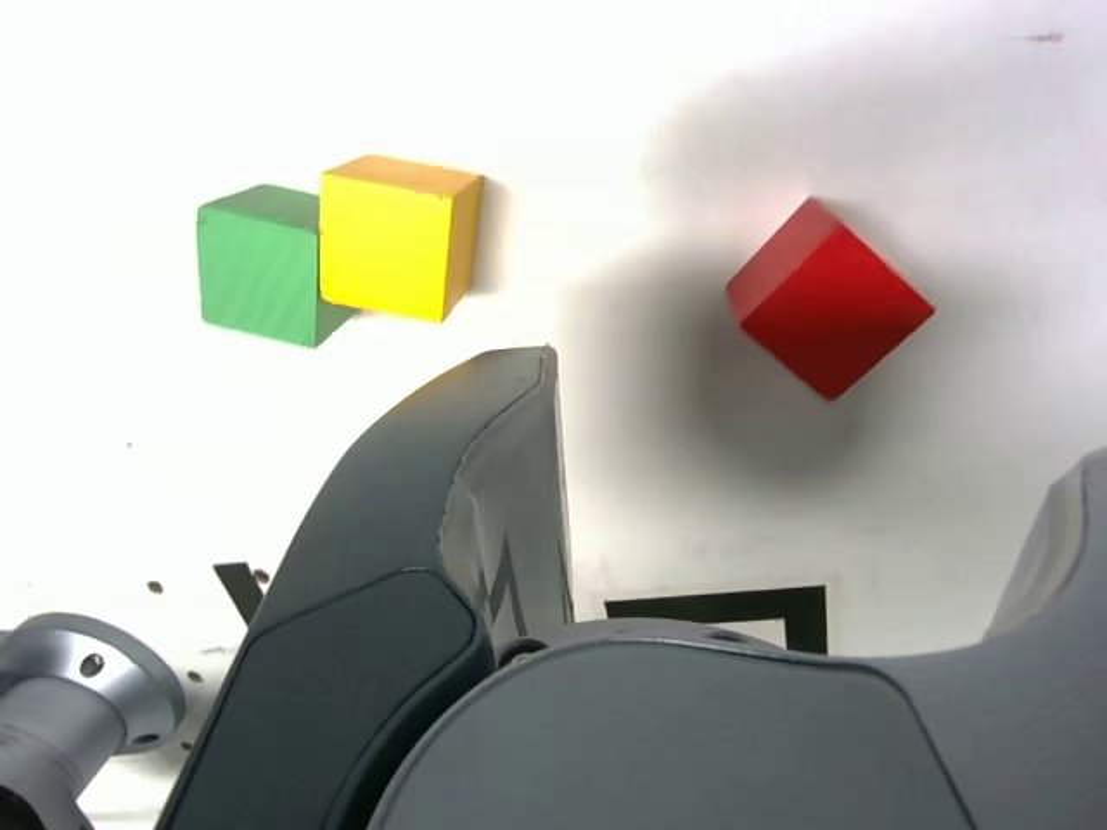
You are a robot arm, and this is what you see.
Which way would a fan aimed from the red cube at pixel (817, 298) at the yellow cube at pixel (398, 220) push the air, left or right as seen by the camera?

Left.

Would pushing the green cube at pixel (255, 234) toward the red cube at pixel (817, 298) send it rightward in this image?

Yes.

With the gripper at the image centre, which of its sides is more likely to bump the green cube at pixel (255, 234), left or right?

Left.

